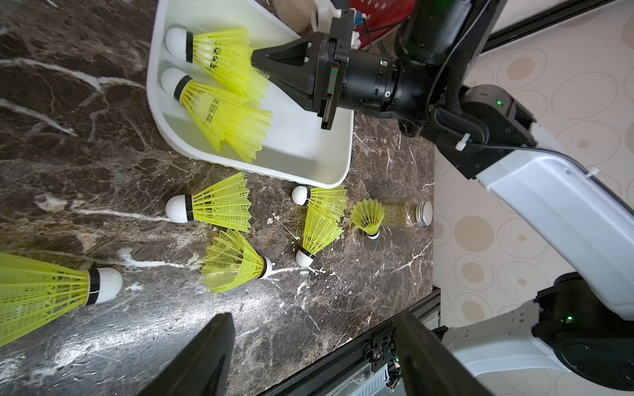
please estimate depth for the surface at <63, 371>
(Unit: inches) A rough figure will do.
7
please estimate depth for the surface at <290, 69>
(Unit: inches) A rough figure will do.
9
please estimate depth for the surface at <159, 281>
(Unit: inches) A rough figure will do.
9
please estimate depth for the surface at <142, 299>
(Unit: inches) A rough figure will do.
9
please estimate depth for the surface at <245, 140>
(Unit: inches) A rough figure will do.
9
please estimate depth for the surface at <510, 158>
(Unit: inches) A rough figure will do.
8
